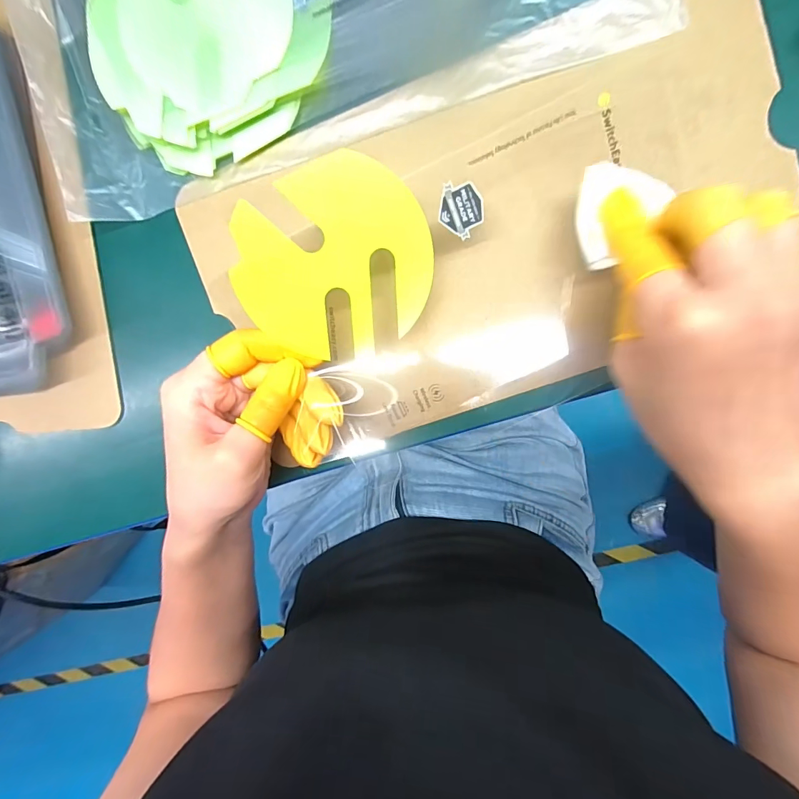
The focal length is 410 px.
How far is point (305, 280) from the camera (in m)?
0.20
